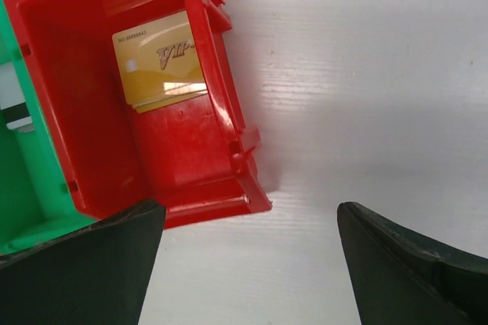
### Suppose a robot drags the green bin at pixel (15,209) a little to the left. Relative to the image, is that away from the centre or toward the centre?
Away from the centre.

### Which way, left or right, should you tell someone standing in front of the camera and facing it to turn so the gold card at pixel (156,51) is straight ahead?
Right.

